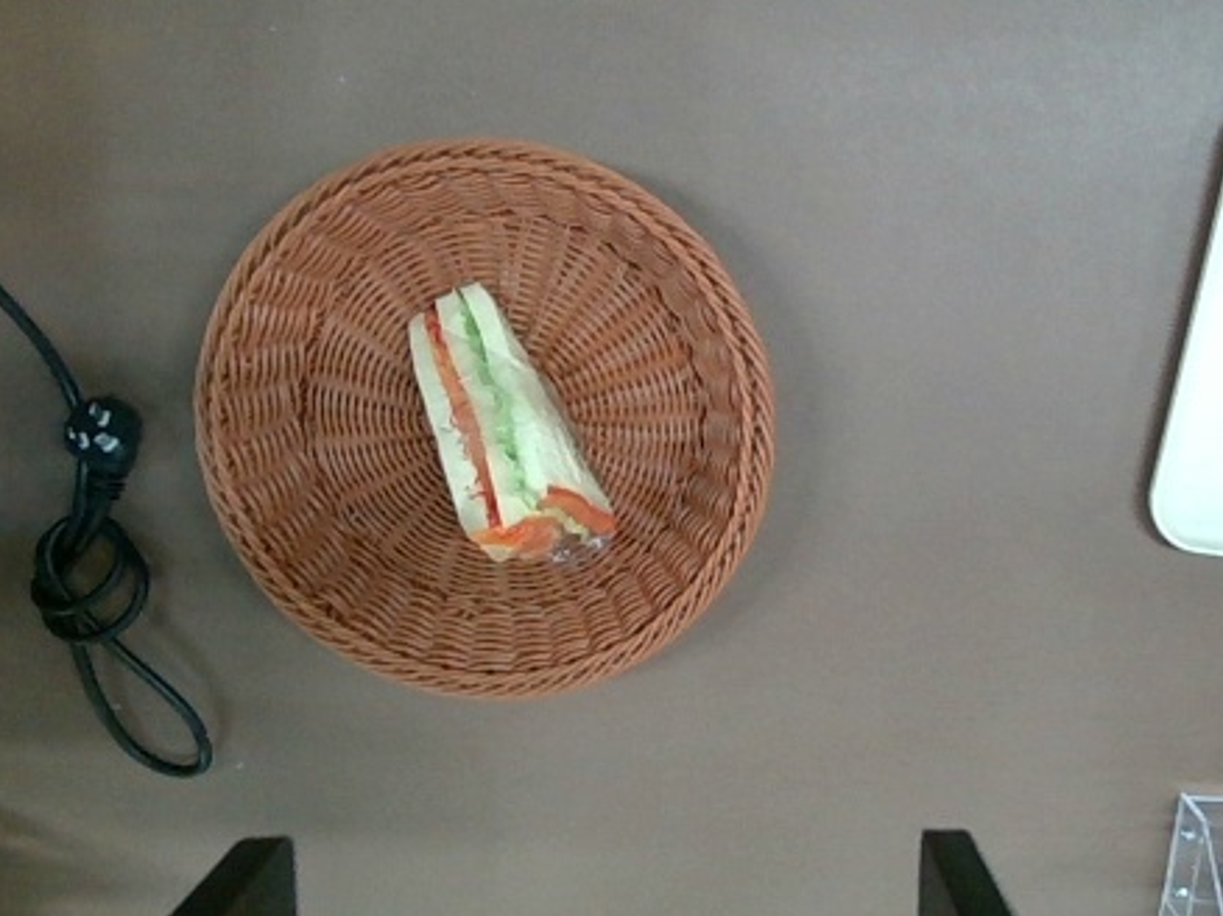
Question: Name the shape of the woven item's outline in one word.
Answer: Round

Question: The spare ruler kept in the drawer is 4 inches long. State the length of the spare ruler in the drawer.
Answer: 4 inches

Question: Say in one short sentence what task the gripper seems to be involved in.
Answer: It seems to be picking up or placing food in a container.

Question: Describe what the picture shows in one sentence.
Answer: A sandwich lies in a brown wicker basket on a grey-brown surface, with a knotted black power cable to the left and the edge of a white object to the right.

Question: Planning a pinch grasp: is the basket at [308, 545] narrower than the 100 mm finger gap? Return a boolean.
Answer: False

